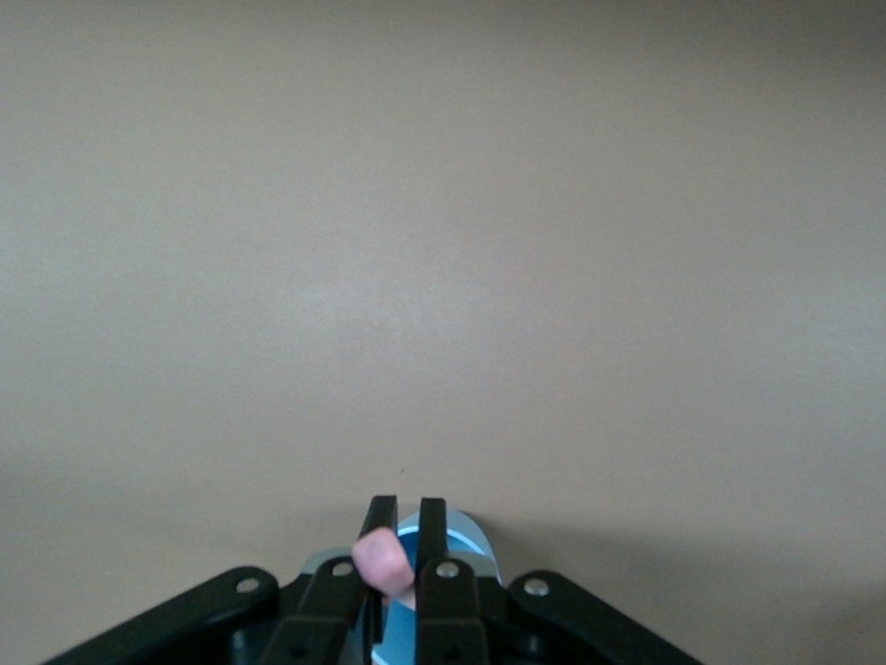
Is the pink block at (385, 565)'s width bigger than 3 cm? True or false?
False
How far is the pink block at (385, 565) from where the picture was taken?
Depth: 12.1 cm.
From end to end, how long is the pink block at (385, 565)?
That's around 1.8 cm.
